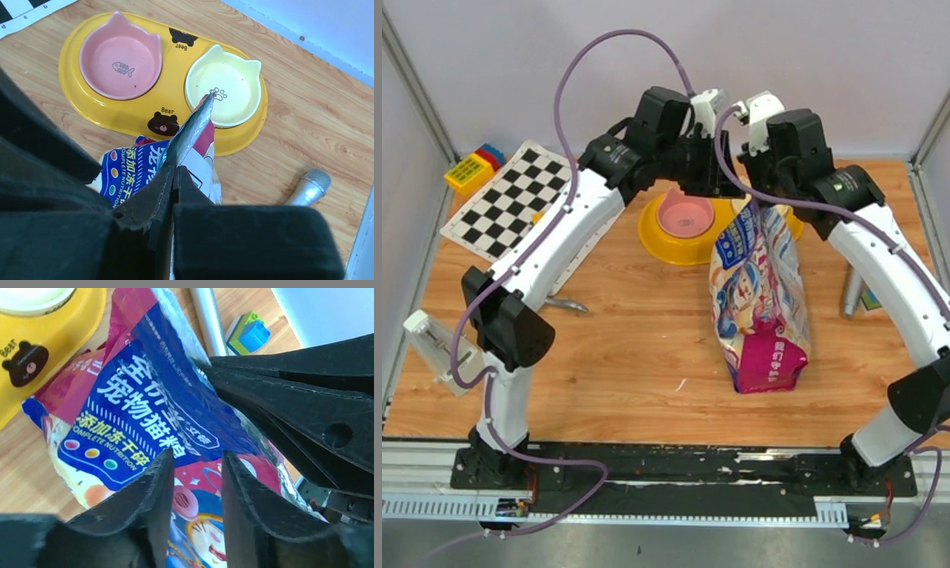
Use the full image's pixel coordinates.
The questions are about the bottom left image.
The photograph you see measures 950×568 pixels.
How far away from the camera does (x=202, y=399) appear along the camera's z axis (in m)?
0.156

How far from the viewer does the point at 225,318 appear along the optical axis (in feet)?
1.745

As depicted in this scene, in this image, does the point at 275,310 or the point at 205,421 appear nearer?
the point at 205,421

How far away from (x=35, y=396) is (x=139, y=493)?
322 millimetres

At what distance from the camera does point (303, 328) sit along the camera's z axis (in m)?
0.679

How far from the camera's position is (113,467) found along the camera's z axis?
277 millimetres

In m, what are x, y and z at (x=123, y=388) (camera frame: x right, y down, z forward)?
(-0.041, -0.026, 0.211)

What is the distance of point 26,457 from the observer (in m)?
0.378

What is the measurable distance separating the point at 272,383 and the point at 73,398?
21.5cm

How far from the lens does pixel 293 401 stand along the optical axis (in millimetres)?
109

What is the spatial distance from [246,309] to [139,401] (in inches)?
16.24

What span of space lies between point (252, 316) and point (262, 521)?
475 mm

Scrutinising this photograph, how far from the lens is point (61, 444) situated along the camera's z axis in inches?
10.04

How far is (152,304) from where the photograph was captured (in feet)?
0.461

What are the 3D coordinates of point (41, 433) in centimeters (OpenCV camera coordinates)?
(-17.0, 0.6, 38.6)

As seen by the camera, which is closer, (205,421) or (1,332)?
(205,421)

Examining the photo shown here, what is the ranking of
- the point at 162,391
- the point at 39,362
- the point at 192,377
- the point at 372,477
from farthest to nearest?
the point at 39,362
the point at 162,391
the point at 192,377
the point at 372,477
